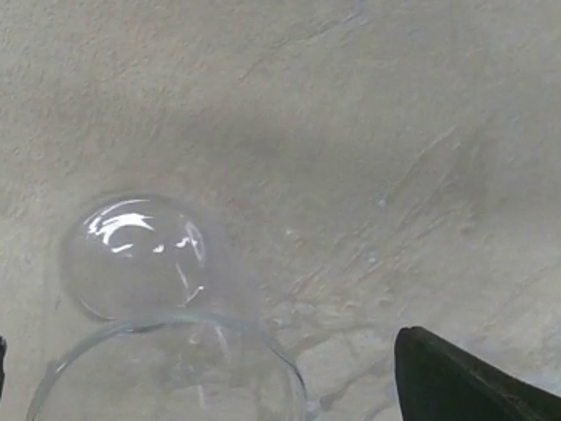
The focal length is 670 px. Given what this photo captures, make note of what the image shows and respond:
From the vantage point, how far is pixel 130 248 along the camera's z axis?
0.19m

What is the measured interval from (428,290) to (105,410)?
0.11 meters

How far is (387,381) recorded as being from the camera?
238 millimetres

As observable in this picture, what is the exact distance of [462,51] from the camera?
0.635ft

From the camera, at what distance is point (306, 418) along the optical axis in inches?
9.29

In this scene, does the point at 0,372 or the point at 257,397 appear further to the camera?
the point at 257,397

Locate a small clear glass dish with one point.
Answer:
(164,355)

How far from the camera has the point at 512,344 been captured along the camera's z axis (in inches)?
9.72

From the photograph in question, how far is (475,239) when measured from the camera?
8.75 inches

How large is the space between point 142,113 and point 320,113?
49mm

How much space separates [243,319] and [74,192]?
6.7 cm

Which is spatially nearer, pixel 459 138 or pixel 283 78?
pixel 283 78

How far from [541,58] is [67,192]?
13.7 centimetres

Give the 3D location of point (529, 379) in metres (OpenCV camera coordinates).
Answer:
(0.092, 0.064, 0.257)

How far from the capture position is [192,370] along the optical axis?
21.4 cm

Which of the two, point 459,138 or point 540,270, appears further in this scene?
point 540,270

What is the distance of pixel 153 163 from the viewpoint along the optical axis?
0.596ft

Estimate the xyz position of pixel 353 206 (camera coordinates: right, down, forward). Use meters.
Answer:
(0.021, -0.001, 0.205)
